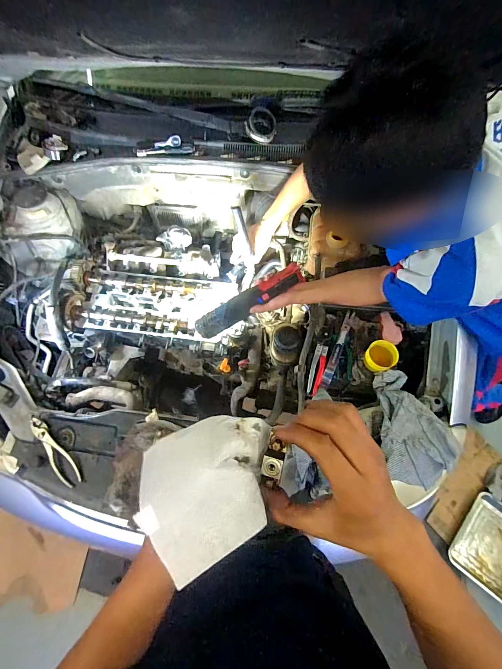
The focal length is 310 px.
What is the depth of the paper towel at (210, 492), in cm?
26.6
